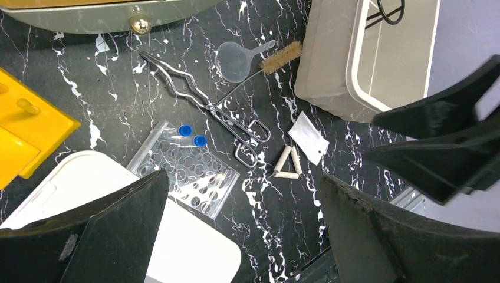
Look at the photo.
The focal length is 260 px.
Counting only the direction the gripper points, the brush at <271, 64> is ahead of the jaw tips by 0.290 m.
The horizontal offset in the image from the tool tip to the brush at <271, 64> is 0.045 m to the right.
